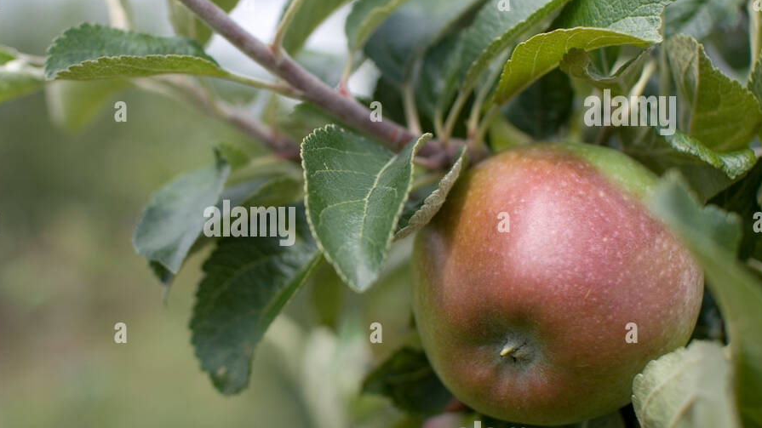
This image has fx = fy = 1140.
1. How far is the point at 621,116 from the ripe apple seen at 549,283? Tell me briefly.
roughly 6.9 cm
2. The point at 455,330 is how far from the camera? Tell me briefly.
30.3 cm from the camera.
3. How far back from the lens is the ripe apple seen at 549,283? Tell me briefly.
Somewhere near 28.9 cm.
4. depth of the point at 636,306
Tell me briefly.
28.7 cm.
